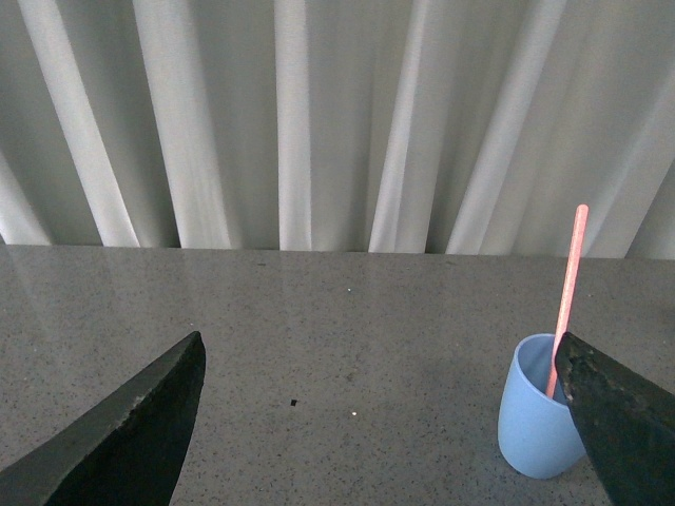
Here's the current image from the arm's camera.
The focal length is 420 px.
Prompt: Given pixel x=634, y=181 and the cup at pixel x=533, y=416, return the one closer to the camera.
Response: the cup at pixel x=533, y=416

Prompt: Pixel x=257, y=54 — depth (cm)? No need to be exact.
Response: 50 cm

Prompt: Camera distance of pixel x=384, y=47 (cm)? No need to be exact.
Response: 50 cm

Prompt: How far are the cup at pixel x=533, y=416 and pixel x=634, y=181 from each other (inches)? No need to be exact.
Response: 17 in

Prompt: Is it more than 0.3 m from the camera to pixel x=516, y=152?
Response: yes

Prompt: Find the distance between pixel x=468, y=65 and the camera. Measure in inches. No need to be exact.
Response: 20 in

